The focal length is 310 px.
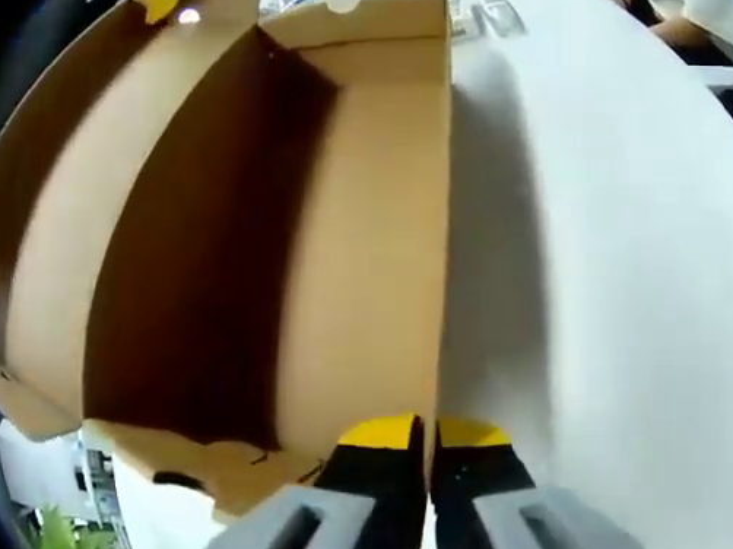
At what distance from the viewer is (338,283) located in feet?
0.581

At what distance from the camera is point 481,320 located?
0.485 feet

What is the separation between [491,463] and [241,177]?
22.1 centimetres

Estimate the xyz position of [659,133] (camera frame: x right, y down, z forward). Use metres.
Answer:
(0.181, -0.095, 0.113)

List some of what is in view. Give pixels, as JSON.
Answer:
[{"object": "brown cardboard shoe box", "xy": [367, 232]}]

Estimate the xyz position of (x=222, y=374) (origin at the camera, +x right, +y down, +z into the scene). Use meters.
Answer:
(-0.096, 0.063, 0.178)

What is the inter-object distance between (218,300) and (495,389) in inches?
6.76

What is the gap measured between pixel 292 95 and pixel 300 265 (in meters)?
0.163

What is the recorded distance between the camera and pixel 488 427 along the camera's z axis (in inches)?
3.39

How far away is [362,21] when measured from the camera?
17.8 centimetres

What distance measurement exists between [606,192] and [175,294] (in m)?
0.254

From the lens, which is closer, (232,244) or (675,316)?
(675,316)

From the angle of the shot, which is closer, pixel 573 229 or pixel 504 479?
pixel 504 479

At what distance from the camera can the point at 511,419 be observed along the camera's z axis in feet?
0.402

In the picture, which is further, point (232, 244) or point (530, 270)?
point (232, 244)

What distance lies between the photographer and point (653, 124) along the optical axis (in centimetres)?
11.6

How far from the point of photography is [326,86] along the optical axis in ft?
0.753

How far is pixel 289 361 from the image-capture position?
17.3cm
